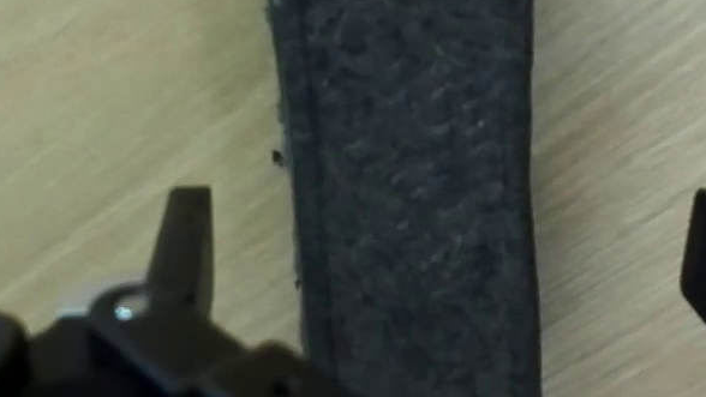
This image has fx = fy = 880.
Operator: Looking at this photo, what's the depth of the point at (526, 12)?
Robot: around 16.6 cm
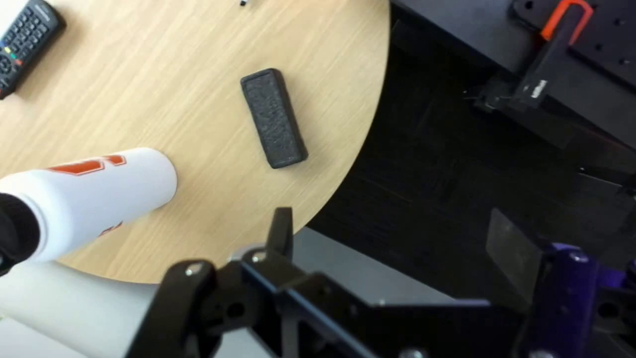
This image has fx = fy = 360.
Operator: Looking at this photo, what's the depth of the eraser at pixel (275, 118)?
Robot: around 46.3 cm
